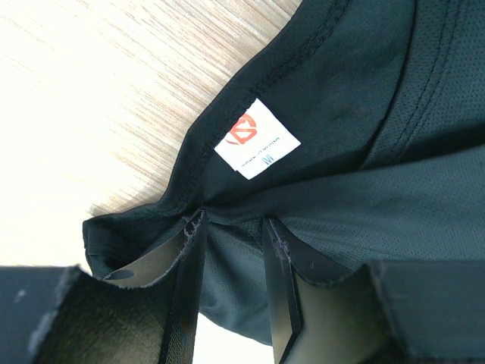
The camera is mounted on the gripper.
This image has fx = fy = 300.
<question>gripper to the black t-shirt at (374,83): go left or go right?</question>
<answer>From what I can see, right.</answer>
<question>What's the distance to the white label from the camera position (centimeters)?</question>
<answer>It's 12.8 centimetres away.</answer>
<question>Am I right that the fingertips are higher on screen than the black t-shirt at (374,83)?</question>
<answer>No.</answer>
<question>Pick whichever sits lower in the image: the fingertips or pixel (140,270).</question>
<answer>In the image, pixel (140,270) appears lower than the fingertips.</answer>
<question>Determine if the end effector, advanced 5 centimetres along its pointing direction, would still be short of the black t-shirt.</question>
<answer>No</answer>
